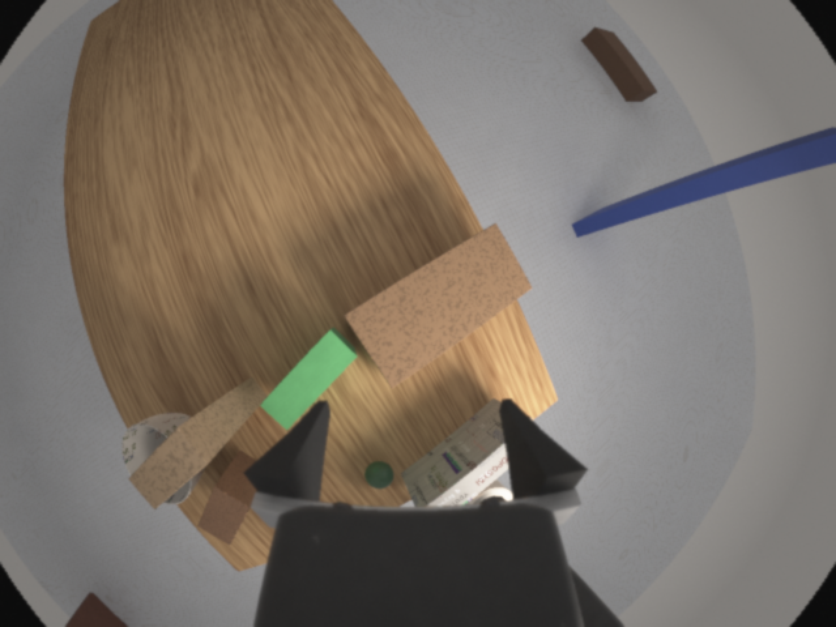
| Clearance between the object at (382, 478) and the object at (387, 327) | 11.9 cm |
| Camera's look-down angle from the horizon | 76 deg |
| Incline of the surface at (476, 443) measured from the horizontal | 90 deg |
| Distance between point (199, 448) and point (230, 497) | 13.9 cm |
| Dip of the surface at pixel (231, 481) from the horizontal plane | 90 deg |
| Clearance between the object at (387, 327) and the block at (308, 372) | 1.1 cm |
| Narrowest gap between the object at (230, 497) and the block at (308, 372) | 11.0 cm |
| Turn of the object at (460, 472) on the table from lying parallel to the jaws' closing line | 36 deg |
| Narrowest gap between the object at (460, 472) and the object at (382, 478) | 1.5 cm |
